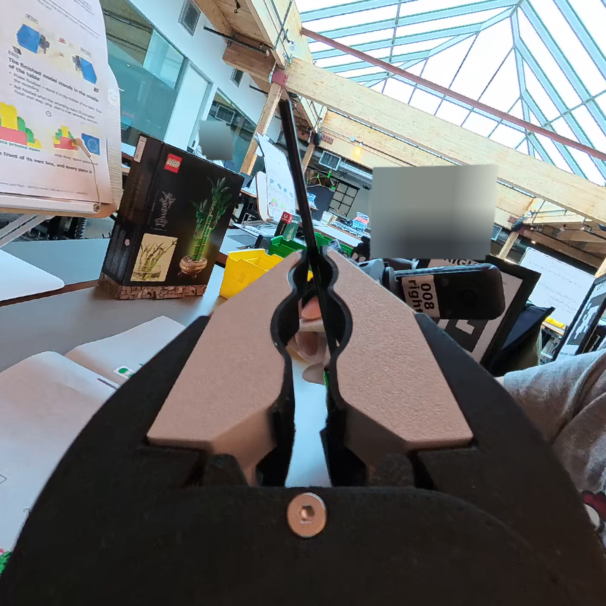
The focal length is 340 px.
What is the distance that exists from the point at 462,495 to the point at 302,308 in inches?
6.93

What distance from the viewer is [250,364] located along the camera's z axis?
3.22 inches

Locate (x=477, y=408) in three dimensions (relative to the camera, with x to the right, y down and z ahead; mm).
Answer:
(37, 22, 69)

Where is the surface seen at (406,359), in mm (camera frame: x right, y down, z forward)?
(25, 13, 81)

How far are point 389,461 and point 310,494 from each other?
16 mm

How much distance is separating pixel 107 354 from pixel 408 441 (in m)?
0.44

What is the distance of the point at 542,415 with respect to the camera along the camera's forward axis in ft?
1.26

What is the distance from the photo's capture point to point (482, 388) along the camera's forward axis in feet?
0.24

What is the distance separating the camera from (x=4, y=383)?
0.32 meters

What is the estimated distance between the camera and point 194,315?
628 mm

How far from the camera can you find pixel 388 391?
74 millimetres

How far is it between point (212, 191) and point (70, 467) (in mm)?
601

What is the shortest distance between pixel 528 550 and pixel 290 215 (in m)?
1.44

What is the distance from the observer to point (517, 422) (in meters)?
0.07

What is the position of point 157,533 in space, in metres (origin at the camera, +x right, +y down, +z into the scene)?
(-0.021, 0.033, 0.052)

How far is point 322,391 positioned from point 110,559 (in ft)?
1.72

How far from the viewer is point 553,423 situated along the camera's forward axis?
37.9 cm

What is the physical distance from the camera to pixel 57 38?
0.41 meters
